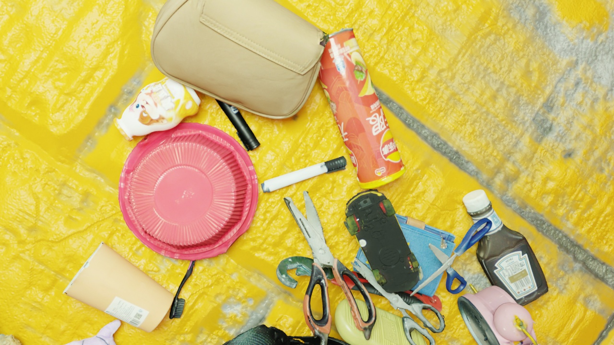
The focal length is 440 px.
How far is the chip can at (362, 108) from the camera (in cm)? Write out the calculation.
Edges: (330, 34), (387, 183)
Actual span parallel to the image plane ≈ 22.6 cm
Span in pixels = √((387 - 330)² + (183 - 34)²) = 160 px
Depth = focal length × actual span / span in pixels = 440 × 22.6 / 160 = 62.1 cm
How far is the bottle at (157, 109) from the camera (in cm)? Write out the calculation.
Edges: (120, 133), (192, 88)
Actual span parallel to the image plane ≈ 11.1 cm
Span in pixels = √((192 - 120)² + (133 - 88)²) = 85 px
Depth = focal length × actual span / span in pixels = 440 × 11.1 / 85 = 57.5 cm
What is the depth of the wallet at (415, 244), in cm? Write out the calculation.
Edges: (358, 249), (438, 285)
Actual span parallel to the image plane ≈ 13.3 cm
Span in pixels = √((438 - 358)² + (285 - 249)²) = 88 px
Depth = focal length × actual span / span in pixels = 440 × 13.3 / 88 = 66.5 cm
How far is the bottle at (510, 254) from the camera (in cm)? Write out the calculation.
Edges: (471, 191), (530, 302)
Actual span parallel to the image plane ≈ 19.9 cm
Span in pixels = √((530 - 471)² + (302 - 191)²) = 126 px
Depth = focal length × actual span / span in pixels = 440 × 19.9 / 126 = 69.5 cm
